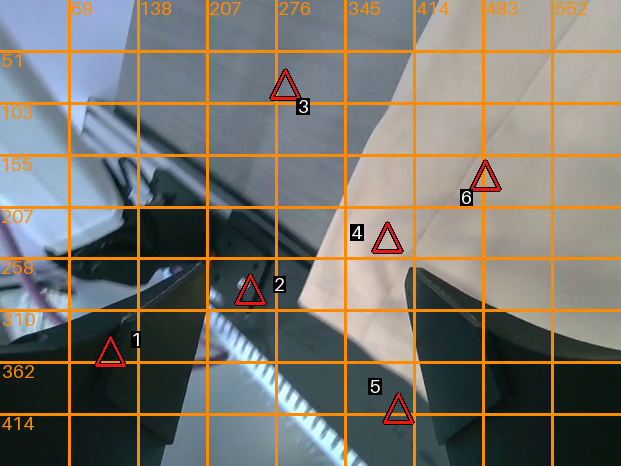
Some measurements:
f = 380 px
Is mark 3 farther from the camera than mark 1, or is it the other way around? mark 3
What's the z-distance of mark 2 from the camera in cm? 35.1 centimetres
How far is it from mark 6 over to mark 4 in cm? 7.8 centimetres
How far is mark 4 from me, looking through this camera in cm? 27.6 centimetres
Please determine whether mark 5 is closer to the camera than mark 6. no
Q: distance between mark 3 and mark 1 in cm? 29.1 centimetres
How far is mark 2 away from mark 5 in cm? 16.0 centimetres
